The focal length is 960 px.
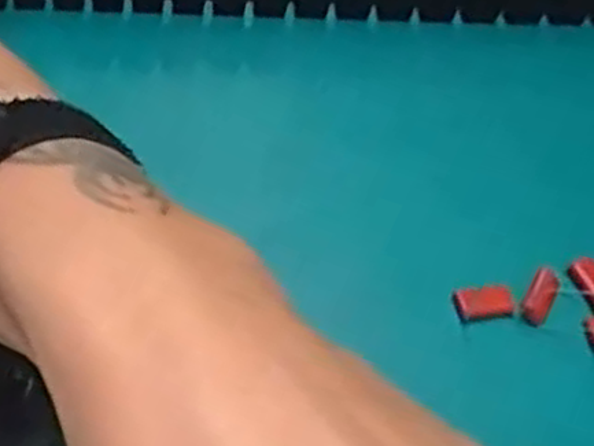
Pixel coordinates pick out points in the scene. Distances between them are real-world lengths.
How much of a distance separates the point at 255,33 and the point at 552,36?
0.353ft

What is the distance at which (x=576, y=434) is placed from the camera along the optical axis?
0.295 m

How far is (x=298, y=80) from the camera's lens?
367mm

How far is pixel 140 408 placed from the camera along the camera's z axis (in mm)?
174

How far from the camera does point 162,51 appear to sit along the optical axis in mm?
364

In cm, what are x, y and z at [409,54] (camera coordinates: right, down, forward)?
(4.1, -6.4, 37.1)

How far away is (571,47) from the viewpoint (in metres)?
0.371

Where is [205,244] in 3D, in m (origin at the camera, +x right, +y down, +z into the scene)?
(-0.019, 0.005, 0.202)

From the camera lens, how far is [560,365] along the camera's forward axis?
0.301 metres

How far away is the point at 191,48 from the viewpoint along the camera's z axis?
367 millimetres

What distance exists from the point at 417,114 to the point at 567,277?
0.259 ft

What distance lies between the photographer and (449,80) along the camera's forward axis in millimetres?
363

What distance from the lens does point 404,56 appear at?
0.370 m

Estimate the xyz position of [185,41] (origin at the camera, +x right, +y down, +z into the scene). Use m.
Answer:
(-0.043, -0.070, 0.366)
